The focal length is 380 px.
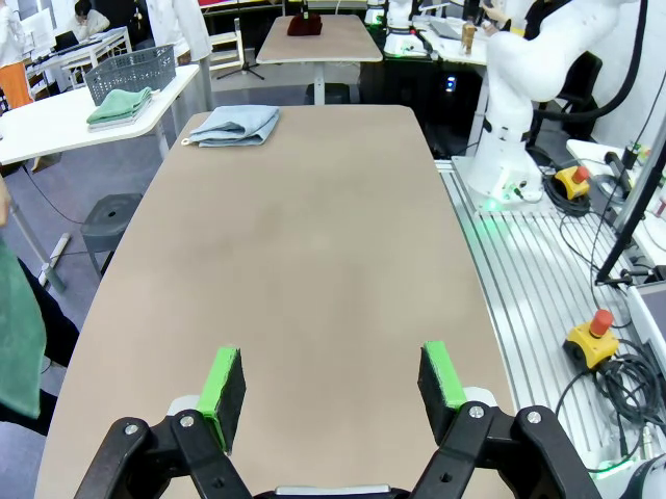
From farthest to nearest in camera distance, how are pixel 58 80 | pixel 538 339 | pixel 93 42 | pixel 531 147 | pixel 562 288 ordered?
pixel 58 80 → pixel 93 42 → pixel 531 147 → pixel 562 288 → pixel 538 339

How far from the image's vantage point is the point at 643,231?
2.472 feet

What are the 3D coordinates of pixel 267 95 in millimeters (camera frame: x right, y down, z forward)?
(-530, -1357, 2952)

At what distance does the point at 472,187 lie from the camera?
0.904 m

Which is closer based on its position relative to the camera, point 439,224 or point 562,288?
point 439,224

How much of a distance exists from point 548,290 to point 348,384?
0.515 m

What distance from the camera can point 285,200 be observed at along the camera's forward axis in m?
0.672

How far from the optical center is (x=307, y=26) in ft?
6.121

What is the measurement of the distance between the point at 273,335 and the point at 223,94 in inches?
121.79

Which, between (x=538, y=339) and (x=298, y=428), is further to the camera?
(x=538, y=339)

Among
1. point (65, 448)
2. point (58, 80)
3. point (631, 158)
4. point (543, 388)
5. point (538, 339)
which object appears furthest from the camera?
point (58, 80)

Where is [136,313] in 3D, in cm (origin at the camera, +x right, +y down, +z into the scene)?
(-28.4, 8.3, 50.1)

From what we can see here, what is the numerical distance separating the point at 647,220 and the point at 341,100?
1845 mm

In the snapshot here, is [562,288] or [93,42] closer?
[562,288]

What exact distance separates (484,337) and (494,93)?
576mm

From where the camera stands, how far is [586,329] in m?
0.560

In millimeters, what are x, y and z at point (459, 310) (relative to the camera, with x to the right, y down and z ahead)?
(179, 75, 504)

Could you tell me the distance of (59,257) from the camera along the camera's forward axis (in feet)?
5.911

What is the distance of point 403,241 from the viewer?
0.598m

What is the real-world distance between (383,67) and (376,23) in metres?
0.790

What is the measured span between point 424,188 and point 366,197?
11.5cm

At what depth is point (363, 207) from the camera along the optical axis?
65.5 centimetres

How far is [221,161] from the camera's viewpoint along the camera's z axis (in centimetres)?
77.2
